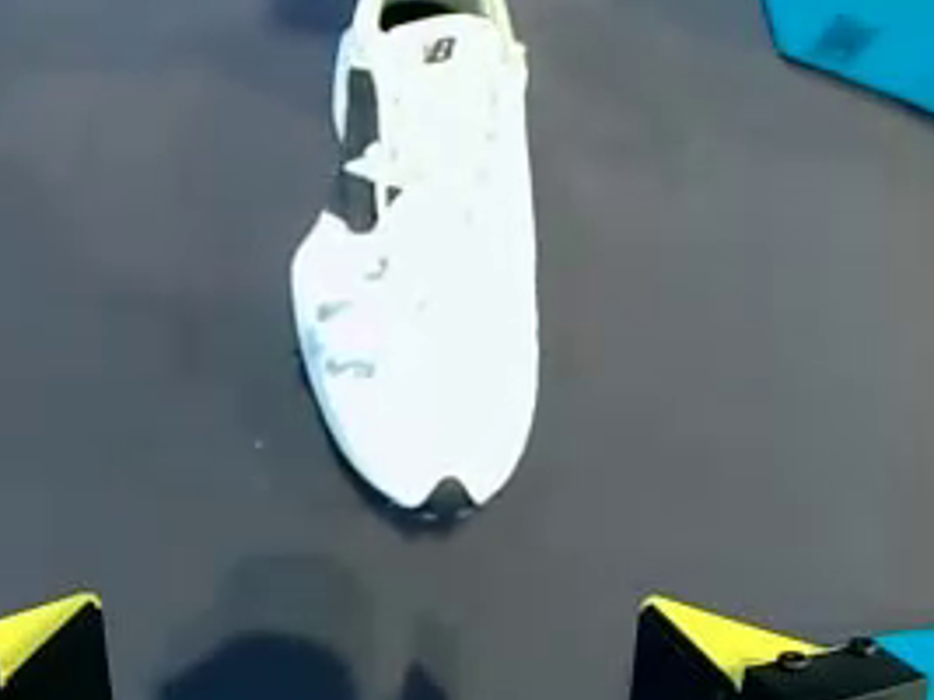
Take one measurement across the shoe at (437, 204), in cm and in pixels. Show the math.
Actual span ~ 8.7 cm
Opposite edges: (331, 208), (530, 201)
Apparent span = sqrt((530 - 331)**2 + (208 - 201)**2) = 199 px
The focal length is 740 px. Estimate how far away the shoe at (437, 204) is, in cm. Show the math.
Depth = focal length * actual span / apparent span = 740 * 8.7 / 199 = 32.4 cm
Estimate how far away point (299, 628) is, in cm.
31.2
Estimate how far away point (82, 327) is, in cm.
35.0
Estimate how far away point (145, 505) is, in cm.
32.4
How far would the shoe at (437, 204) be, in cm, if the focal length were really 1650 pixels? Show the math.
Depth = focal length * actual span / apparent span = 1650 * 8.7 / 199 = 72.1 cm
